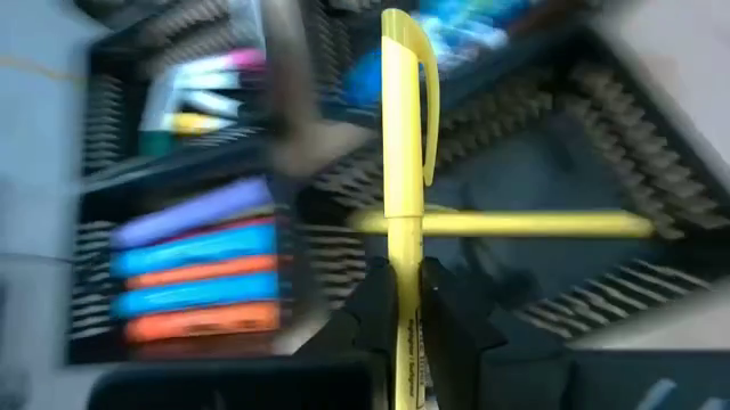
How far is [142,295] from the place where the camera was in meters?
0.215

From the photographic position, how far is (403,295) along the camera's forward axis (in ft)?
0.313

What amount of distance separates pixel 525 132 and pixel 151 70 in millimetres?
261

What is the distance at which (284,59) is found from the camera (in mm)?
234

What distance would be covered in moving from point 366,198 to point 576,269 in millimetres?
110

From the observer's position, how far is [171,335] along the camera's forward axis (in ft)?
0.674

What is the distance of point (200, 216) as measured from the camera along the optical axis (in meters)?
0.203

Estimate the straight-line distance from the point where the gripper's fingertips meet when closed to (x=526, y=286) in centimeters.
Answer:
9.6

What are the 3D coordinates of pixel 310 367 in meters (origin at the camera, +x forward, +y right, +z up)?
(0.035, -0.005, -0.015)

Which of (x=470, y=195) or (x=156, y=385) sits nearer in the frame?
(x=156, y=385)

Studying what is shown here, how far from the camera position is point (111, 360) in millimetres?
215

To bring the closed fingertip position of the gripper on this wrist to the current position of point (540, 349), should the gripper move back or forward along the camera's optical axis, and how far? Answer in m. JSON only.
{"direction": "back", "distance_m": 0.053}

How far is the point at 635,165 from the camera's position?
171 millimetres

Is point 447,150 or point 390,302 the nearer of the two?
point 390,302

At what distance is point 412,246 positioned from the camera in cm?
9.8

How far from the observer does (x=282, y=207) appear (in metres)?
0.193

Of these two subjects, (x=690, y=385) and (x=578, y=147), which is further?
(x=578, y=147)

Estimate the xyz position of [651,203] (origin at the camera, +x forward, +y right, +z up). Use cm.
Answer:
(16.7, 13.0, 0.3)

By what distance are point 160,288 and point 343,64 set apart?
0.173 m

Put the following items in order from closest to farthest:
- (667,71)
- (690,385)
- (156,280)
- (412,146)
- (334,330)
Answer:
(690,385)
(334,330)
(412,146)
(667,71)
(156,280)

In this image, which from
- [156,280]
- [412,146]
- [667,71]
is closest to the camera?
[412,146]

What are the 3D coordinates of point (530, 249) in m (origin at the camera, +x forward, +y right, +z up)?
(0.179, 0.079, -0.020)

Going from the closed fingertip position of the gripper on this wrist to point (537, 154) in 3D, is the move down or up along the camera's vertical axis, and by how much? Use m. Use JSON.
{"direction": "up", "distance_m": 0.047}

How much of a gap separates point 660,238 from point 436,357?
143 millimetres

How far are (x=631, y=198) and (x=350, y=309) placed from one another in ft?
0.525

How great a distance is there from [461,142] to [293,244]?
10.3 centimetres

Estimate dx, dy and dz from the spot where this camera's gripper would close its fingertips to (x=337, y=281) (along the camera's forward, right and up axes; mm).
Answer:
(91, -27, -21)
